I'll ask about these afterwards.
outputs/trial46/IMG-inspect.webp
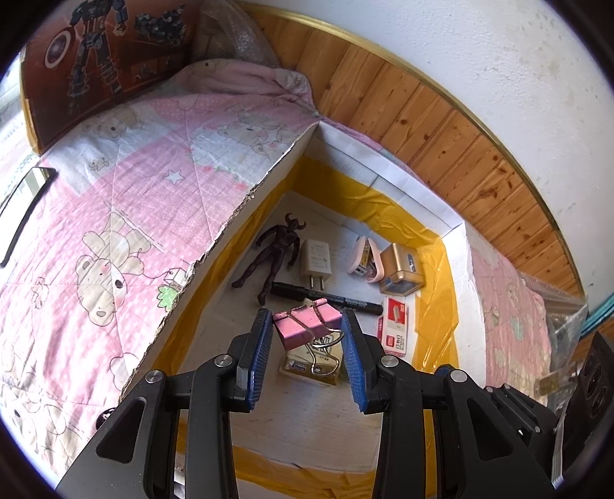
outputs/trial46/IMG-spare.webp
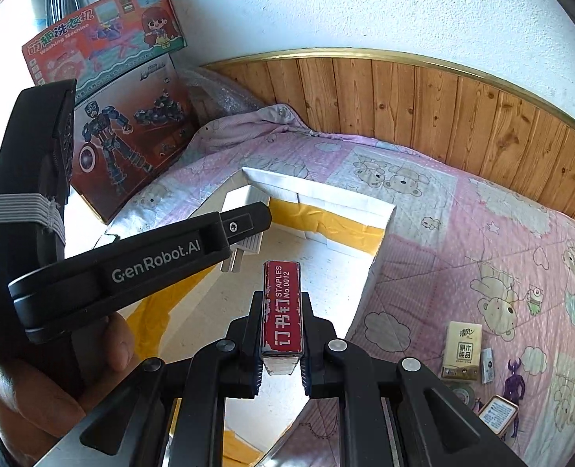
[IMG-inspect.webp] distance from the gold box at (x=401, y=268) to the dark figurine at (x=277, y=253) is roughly 14.6 cm
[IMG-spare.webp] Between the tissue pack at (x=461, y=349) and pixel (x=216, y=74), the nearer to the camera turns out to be the tissue pack at (x=461, y=349).
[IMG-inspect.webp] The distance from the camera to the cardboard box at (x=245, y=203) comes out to 13.1 cm.
